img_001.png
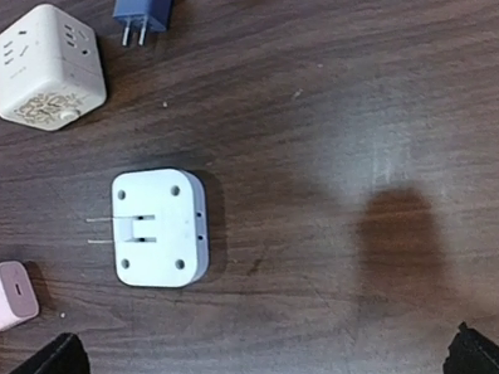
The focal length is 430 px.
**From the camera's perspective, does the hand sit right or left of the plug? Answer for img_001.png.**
Right.

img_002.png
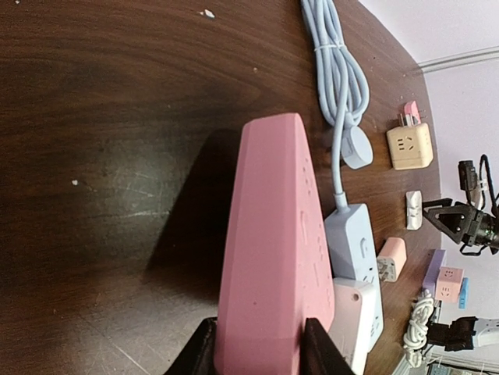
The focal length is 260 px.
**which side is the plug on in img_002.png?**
Right.

